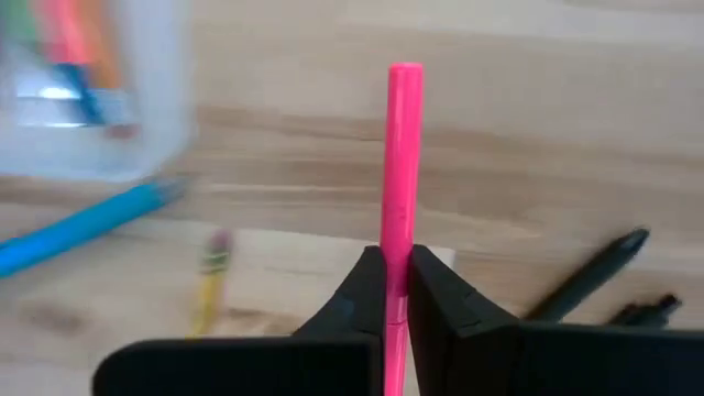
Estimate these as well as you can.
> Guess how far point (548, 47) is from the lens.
129 mm
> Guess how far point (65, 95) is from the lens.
151 mm
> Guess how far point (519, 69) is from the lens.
133 mm
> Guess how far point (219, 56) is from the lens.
143 mm
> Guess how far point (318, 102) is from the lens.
144 mm
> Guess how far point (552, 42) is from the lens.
129 mm
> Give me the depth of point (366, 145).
147 mm
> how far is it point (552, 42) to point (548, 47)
2 mm
